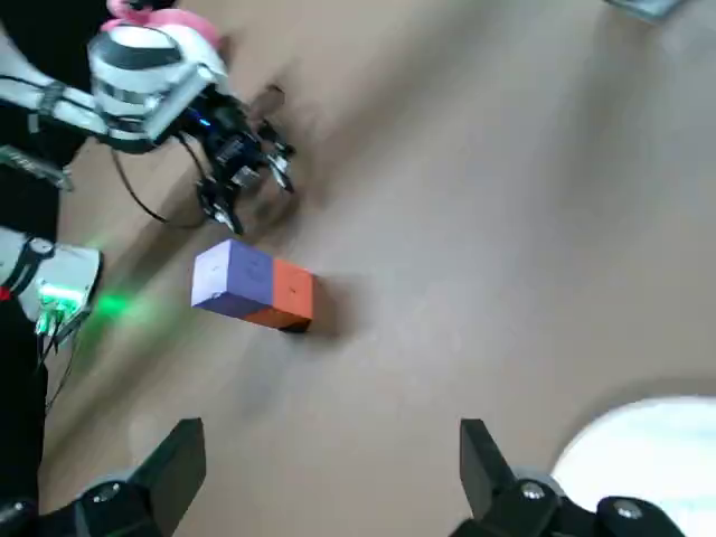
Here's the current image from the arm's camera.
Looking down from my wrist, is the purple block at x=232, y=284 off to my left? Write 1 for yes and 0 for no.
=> 1
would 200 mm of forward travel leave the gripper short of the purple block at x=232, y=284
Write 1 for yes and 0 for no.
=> 1
